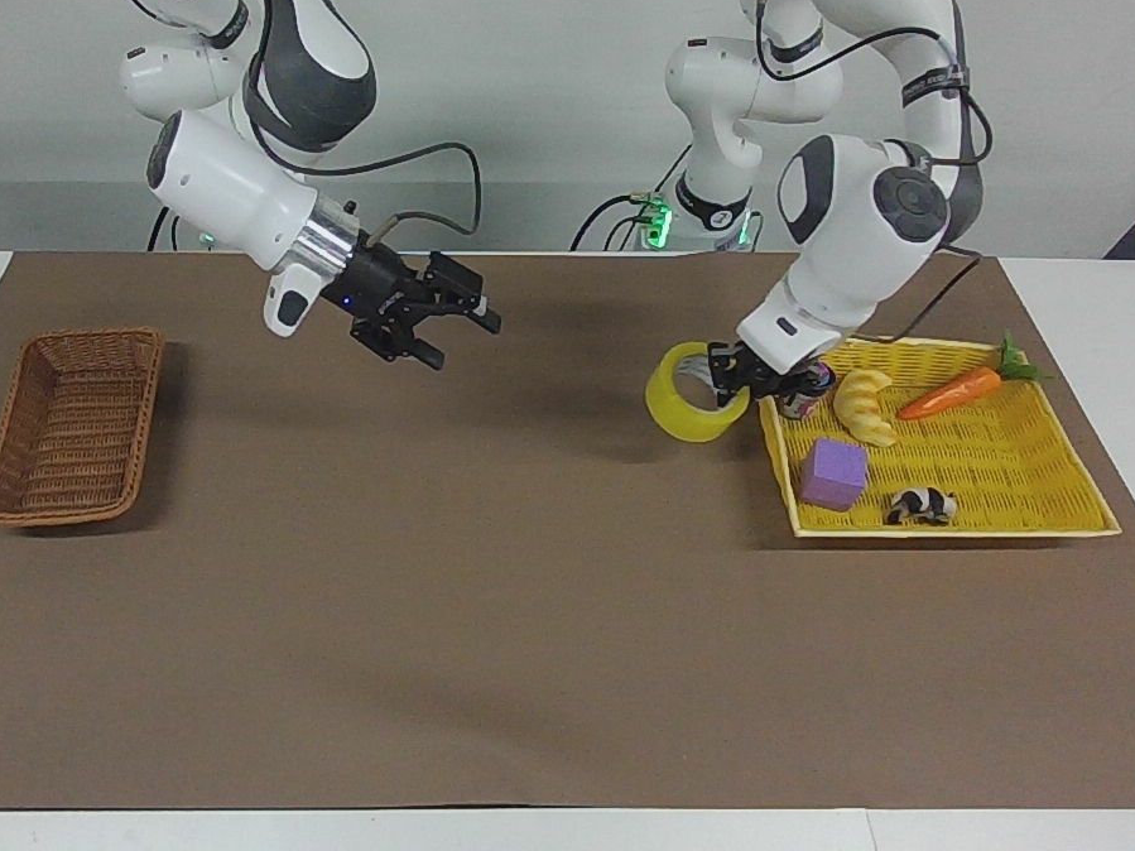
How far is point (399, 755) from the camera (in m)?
0.801
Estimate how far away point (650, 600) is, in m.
0.912
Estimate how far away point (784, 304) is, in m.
0.750
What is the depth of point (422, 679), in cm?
85.1
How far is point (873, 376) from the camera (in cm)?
104.2
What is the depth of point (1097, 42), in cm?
164.0
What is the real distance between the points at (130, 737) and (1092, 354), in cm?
138.5
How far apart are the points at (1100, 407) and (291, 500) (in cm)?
112.6
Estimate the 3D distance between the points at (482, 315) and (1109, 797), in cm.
81.0
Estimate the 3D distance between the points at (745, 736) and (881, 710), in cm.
15.6
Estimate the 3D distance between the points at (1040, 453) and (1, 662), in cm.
128.9
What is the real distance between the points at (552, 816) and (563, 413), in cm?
49.6
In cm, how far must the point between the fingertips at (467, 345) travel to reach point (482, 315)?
6.0
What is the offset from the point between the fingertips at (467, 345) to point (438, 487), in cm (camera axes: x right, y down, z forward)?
-3.6, 17.1, 18.6
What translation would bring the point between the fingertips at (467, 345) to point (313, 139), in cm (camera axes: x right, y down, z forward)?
-13.4, -16.9, -13.8
